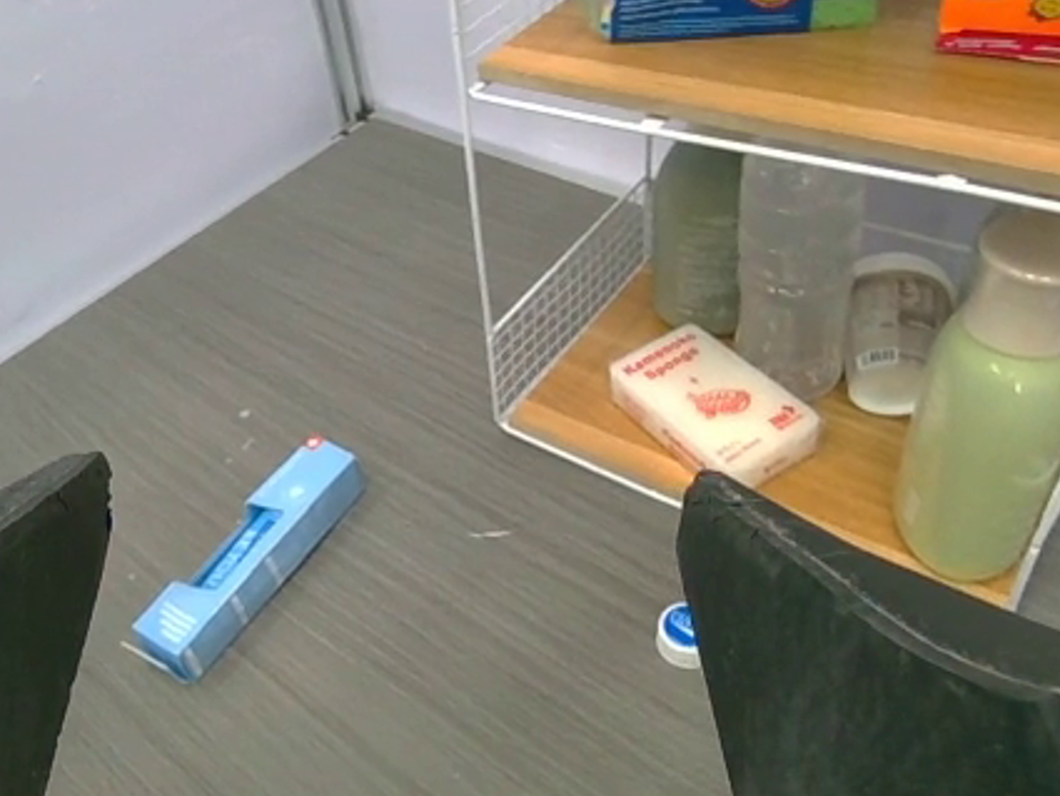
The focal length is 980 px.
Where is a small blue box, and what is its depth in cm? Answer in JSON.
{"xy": [198, 615], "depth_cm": 53.1}
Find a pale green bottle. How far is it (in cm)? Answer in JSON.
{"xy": [1008, 365], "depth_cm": 41.4}
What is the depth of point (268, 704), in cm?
51.9
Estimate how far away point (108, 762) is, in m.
0.51
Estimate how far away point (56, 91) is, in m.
0.80
